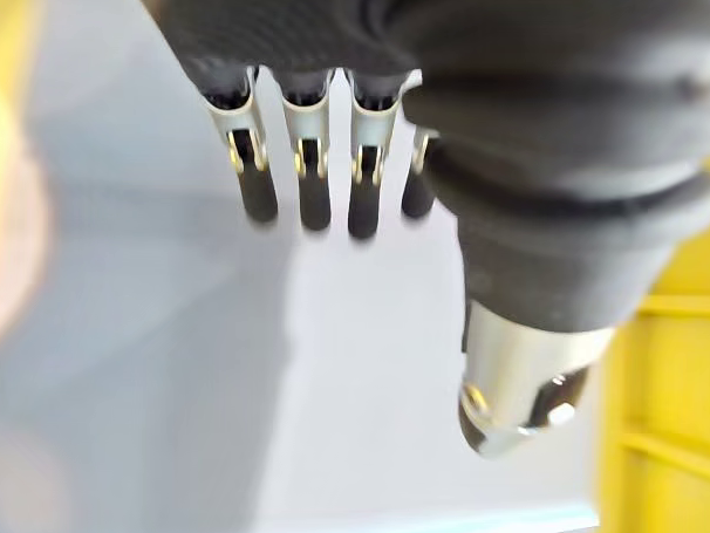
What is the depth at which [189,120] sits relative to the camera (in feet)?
1.898

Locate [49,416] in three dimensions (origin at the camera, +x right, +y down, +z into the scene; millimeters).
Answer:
(-413, 203, 481)

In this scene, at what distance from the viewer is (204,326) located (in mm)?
558

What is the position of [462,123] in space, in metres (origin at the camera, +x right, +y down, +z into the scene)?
(0.026, -0.035, 0.087)

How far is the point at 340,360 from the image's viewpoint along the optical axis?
630 millimetres

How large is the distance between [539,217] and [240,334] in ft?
1.785

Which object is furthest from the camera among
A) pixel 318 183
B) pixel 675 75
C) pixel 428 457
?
pixel 428 457

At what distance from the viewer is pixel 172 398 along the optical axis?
1.753 feet

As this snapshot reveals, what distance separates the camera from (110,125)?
541mm

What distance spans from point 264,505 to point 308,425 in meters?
0.135

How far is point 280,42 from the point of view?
0.274ft

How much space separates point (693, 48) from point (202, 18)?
103 millimetres

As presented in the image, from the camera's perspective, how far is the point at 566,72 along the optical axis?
78 millimetres

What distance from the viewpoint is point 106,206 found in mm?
528

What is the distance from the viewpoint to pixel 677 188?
3.81 inches

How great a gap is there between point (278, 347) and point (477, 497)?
0.501 metres

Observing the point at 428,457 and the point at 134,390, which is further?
the point at 428,457

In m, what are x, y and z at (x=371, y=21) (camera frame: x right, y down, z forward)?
(0.004, -0.051, 0.075)

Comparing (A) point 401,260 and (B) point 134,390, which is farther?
(A) point 401,260

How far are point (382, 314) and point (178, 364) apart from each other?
0.348 m

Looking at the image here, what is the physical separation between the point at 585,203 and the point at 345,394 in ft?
1.932

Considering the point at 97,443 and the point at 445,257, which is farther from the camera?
the point at 445,257

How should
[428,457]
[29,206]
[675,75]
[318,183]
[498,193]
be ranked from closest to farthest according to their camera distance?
[675,75] < [498,193] < [318,183] < [29,206] < [428,457]
